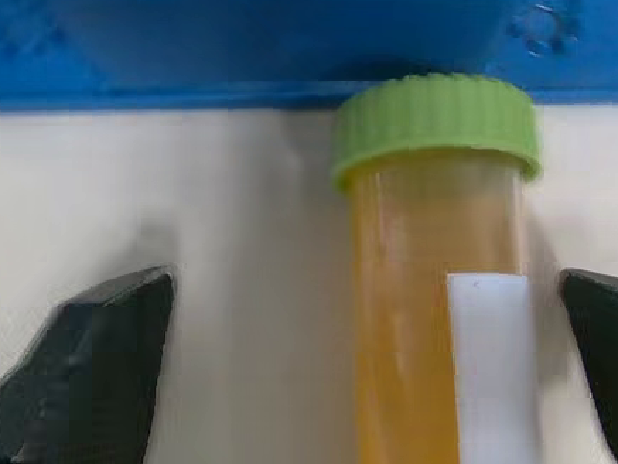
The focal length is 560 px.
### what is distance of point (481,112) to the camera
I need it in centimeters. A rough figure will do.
Looks like 9 centimeters.

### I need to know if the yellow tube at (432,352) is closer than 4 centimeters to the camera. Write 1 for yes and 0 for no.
0

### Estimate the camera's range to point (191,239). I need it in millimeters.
Its depth is about 107 millimeters.

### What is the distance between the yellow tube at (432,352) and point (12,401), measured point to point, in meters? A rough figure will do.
I'd say 0.06 meters.

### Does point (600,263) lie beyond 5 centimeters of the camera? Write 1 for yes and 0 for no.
1

